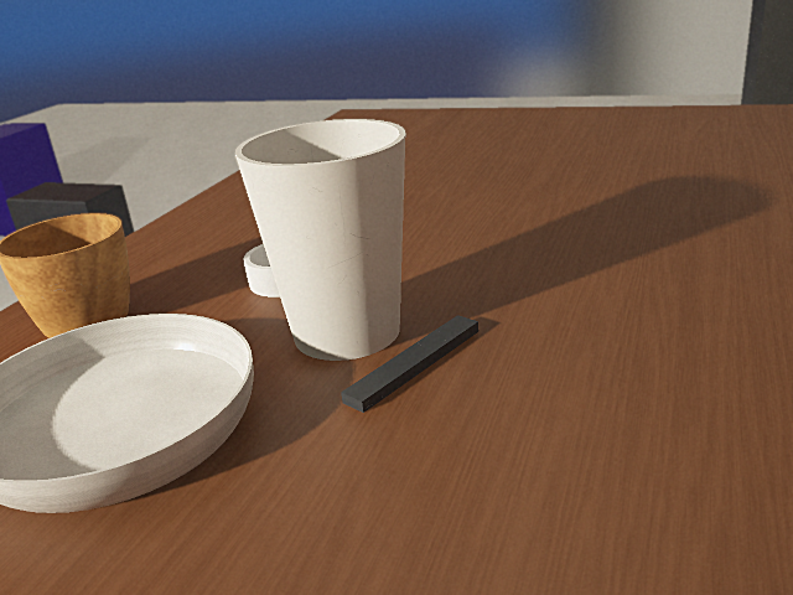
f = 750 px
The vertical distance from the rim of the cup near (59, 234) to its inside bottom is 4.9 cm.
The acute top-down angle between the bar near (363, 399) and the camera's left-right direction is 48 deg.
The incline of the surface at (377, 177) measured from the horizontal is 83 deg.
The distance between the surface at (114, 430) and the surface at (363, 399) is 11.4 cm.
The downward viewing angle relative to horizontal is 26 deg.
